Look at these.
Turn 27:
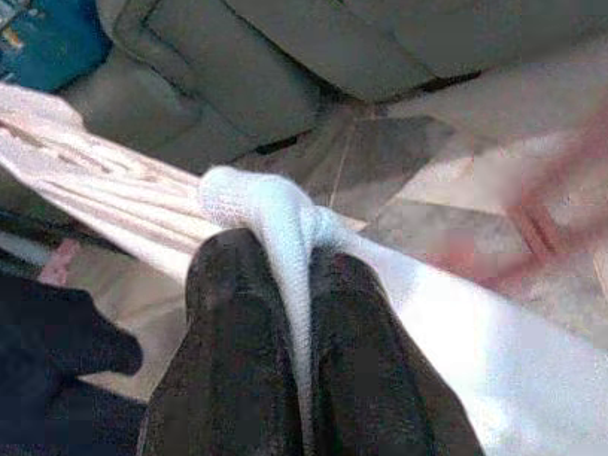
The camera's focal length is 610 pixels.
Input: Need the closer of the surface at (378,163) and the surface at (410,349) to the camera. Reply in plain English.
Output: the surface at (410,349)
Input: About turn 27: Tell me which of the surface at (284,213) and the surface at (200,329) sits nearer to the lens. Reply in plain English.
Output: The surface at (200,329).
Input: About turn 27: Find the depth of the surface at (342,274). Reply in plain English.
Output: Roughly 3.2 in.
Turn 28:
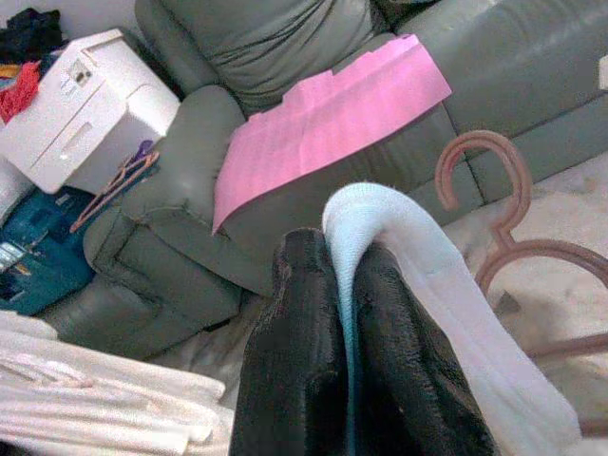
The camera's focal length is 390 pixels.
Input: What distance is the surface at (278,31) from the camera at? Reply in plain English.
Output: Approximately 43.1 in.
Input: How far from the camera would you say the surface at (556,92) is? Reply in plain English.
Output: That's 27.7 in.
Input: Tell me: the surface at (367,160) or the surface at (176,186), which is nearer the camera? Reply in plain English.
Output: The surface at (367,160) is in front.
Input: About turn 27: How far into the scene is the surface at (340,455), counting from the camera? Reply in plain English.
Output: 2.4 in.
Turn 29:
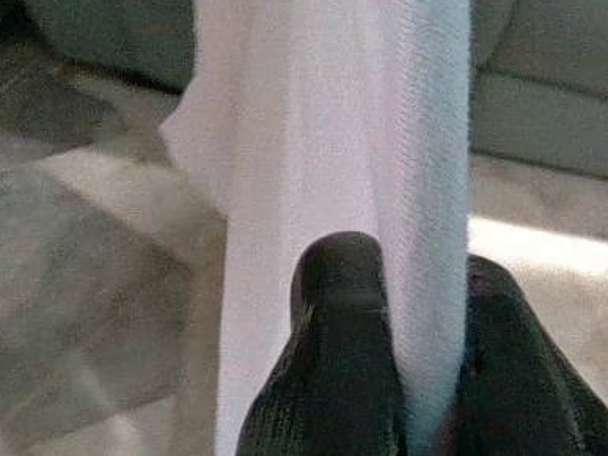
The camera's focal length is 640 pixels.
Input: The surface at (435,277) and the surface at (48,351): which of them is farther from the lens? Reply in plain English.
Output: The surface at (48,351) is farther.
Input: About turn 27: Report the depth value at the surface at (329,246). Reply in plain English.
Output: Close to 3.5 in.
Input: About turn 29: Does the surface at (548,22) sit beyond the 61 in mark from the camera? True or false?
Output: False.
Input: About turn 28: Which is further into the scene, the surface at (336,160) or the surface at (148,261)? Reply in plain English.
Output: I'd go with the surface at (148,261).
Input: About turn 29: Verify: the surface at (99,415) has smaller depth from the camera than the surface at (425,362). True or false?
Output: False.
